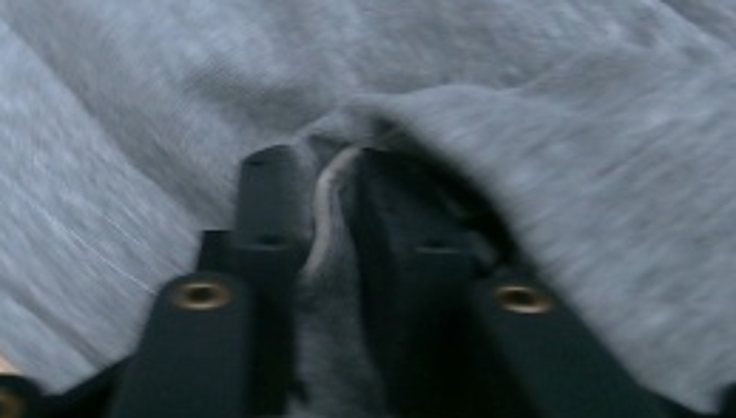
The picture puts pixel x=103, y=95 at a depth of 10.2 centimetres.
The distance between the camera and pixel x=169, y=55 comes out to 10.6 centimetres.
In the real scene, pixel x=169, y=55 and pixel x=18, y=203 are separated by 3.7 centimetres, point to point.
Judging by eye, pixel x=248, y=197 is 8.7 centimetres from the camera.
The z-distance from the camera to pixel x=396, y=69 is 11.7 centimetres.
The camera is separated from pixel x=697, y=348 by 9.7 centimetres.
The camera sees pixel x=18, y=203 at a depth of 8.9 centimetres.
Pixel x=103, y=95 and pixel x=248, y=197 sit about 3.7 centimetres from each other.
